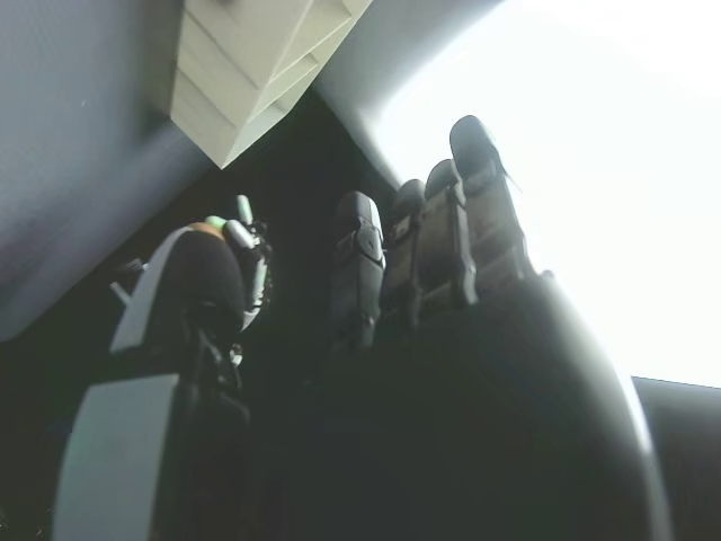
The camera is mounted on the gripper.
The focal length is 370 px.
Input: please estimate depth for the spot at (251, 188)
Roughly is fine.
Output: Approx. 89 cm
